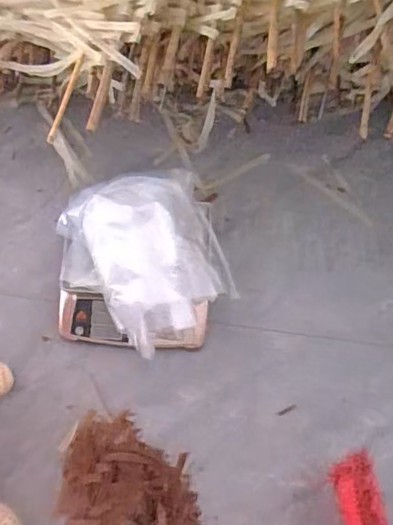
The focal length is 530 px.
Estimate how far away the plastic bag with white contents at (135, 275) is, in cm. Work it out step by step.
Edge pixels: (146, 172), (146, 358)
Actual size ≈ 41.7 cm
Size in pixels = 358 − 172 = 186 px
Depth = focal length × actual size ÷ size in pixels = 530 × 41.7 ÷ 186 = 118.8 cm
